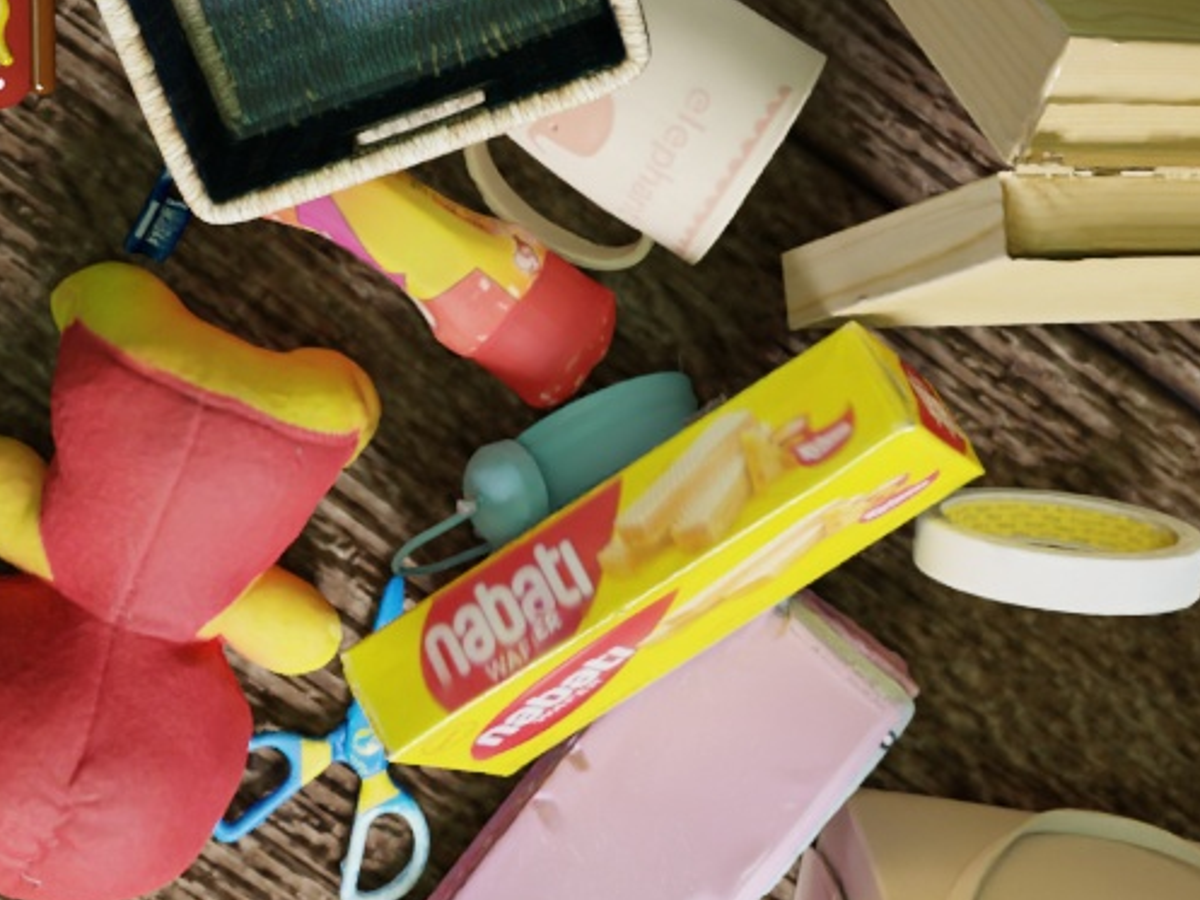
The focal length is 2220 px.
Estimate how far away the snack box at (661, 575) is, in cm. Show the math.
Edges: (377, 737), (929, 385)
Real span: about 21.2 cm
Apparent span = sqrt((929 - 377)^2 + (737 - 385)^2) = 655 px
Depth = focal length * real span / apparent span = 2220 * 21.2 / 655 = 71.9 cm
